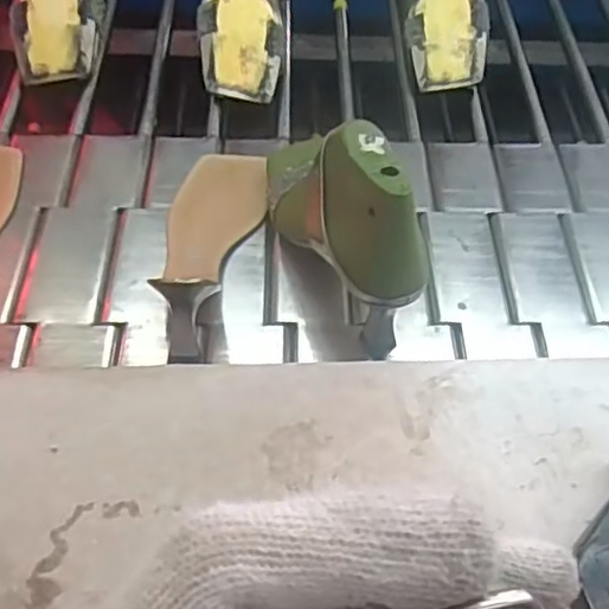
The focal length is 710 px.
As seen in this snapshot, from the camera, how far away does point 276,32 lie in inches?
28.65

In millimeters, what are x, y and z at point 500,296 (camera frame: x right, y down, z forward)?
(159, -5, 568)

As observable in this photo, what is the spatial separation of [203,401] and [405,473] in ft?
0.428

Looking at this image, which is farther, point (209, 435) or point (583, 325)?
point (583, 325)

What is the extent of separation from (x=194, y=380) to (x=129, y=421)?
0.151 ft

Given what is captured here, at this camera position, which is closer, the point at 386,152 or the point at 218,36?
the point at 386,152

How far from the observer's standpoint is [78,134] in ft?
2.243

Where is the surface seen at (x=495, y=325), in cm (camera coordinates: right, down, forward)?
(15.1, 1.7, 55.0)

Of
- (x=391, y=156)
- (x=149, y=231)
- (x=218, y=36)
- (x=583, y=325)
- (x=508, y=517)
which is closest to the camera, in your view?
(x=508, y=517)

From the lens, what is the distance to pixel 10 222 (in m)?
0.609

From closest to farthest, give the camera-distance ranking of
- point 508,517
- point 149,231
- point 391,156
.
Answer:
point 508,517 < point 391,156 < point 149,231

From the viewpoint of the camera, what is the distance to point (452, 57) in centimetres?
73.8

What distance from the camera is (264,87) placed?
0.721 meters

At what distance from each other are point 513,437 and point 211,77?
472 mm

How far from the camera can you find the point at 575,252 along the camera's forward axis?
603mm

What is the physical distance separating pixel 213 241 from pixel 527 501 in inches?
12.79

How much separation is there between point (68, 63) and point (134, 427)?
17.45 inches

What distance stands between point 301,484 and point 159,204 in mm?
322

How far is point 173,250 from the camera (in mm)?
580

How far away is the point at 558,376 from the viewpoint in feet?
1.477

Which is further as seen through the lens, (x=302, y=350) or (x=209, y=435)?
(x=302, y=350)

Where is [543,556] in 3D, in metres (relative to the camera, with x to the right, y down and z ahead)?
(0.051, 0.054, 0.144)

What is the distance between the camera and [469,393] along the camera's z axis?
0.438 m
